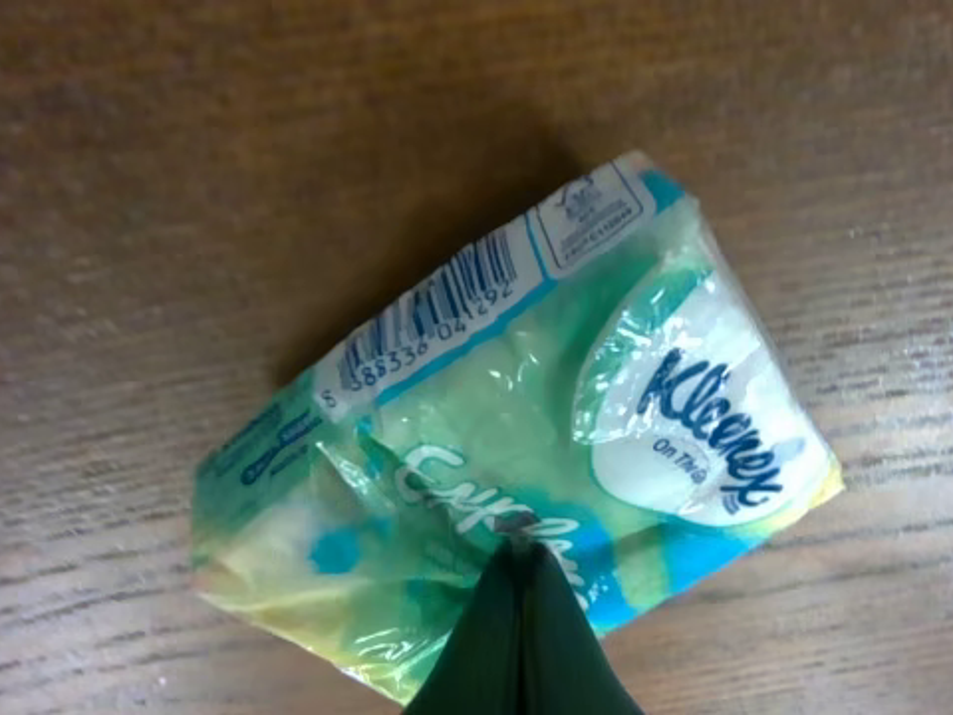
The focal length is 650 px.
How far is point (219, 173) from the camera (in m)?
0.09
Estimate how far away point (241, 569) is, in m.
0.08
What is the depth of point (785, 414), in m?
0.08
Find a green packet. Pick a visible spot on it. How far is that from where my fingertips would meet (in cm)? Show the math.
Where the fingertips would meet: at (521, 586), depth ≈ 9.5 cm
Green packet: at (554, 406), depth ≈ 7.5 cm
Forward = object depth − fingertip depth = 7.5 − 9.5 = -2.0 cm
Right of the fingertips ≈ 0.4 cm
Down from the fingertips ≈ -2.8 cm
Total distance = √(forward² + right² + down²) = √((-2.0)² + 0.4² + (-2.8)²) = 3.5 cm
